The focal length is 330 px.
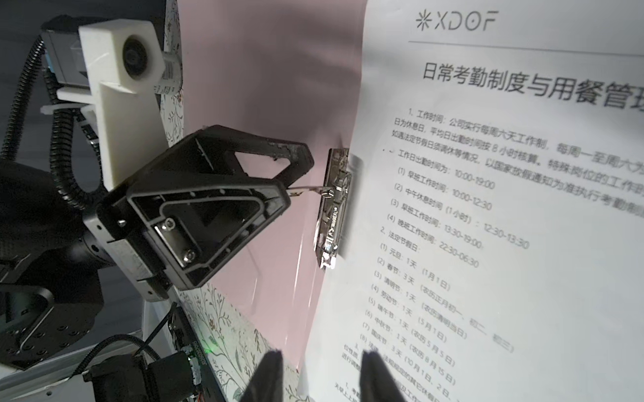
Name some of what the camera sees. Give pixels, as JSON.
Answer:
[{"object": "thin lever", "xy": [302, 189]}]

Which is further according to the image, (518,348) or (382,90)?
(382,90)

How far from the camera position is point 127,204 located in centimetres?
18.2

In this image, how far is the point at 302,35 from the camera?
0.851ft

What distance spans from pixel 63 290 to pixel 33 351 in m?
0.055

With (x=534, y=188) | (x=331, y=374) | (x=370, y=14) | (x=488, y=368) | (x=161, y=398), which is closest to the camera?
(x=534, y=188)

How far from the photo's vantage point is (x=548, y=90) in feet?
0.455

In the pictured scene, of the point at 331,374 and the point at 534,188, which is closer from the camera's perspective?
the point at 534,188

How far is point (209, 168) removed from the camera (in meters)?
0.223

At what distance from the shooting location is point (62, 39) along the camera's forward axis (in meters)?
0.159

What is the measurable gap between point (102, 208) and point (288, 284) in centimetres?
17.6

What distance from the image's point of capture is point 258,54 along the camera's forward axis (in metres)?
0.315

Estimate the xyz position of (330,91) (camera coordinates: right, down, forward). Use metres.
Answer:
(0.006, -0.078, 0.246)

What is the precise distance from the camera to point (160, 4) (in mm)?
528

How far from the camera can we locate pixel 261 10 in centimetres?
30.1

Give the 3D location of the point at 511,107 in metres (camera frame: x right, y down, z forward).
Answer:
(0.087, -0.041, 0.150)

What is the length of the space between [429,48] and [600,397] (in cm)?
16.7

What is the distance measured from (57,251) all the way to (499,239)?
11.10 inches
